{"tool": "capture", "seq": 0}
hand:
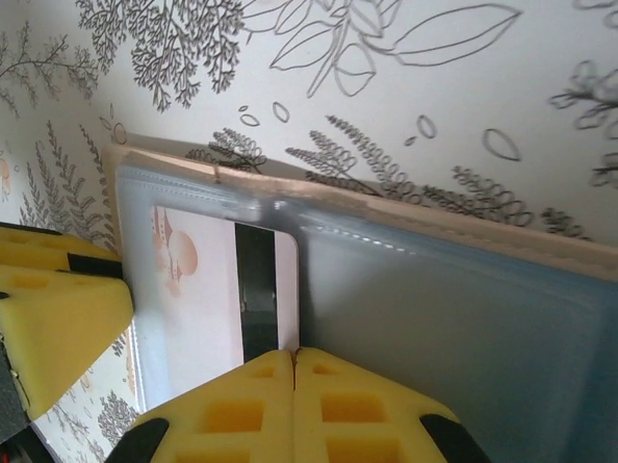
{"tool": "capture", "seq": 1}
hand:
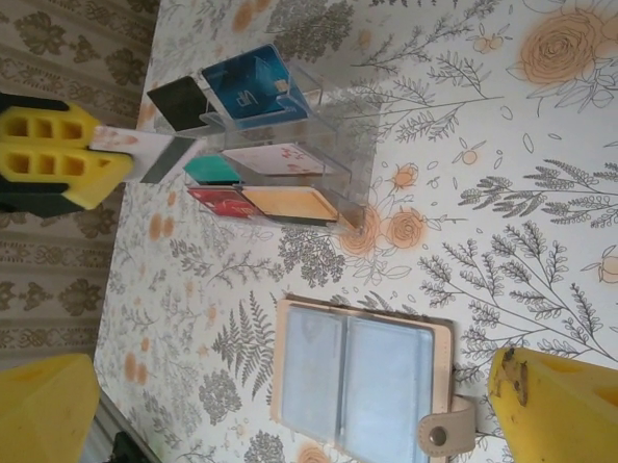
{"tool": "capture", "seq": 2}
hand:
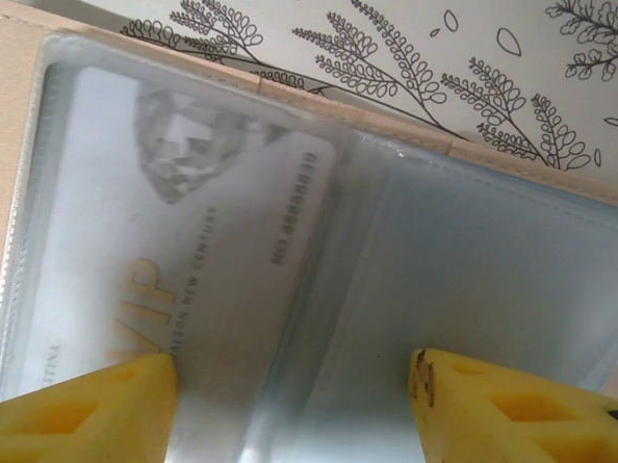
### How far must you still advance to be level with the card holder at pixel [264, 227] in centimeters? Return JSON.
{"answer_cm": 0.7}

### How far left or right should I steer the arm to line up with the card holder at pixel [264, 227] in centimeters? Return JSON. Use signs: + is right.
{"right_cm": -0.6}

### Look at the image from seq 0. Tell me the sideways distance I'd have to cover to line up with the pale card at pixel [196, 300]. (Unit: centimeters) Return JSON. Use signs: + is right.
{"right_cm": -2.7}

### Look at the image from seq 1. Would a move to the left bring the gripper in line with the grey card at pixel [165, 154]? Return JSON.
{"answer": true}

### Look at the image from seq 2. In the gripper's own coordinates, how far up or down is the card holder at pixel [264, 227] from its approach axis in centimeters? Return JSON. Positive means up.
{"up_cm": 3.3}

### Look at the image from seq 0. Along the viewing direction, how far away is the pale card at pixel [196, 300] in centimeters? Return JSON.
{"answer_cm": 11.7}

